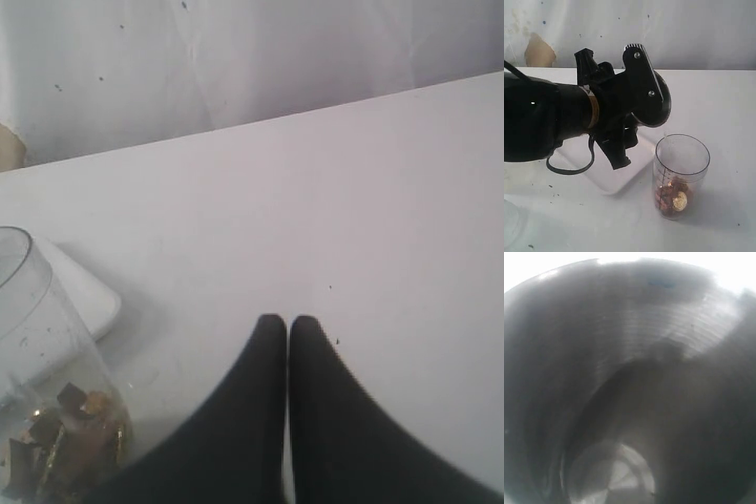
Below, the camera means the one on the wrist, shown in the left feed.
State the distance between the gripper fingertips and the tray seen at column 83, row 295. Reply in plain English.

The tray seen at column 83, row 295 is located 43.0 cm from the end effector's fingertips.

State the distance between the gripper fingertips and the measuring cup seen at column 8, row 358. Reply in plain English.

The measuring cup seen at column 8, row 358 is located 18.6 cm from the end effector's fingertips.

